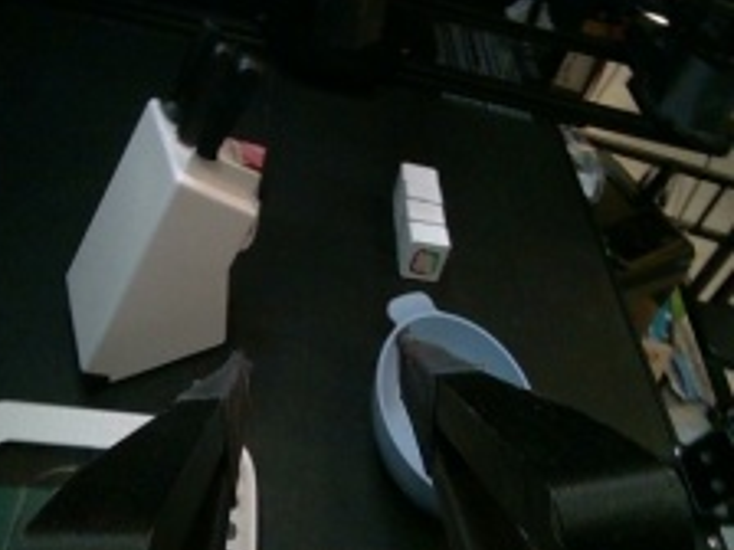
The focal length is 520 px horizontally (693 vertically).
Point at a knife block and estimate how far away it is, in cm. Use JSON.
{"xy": [149, 273], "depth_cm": 33.4}
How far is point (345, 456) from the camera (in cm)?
38.0
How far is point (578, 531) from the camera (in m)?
0.072
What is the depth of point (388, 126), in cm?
61.5
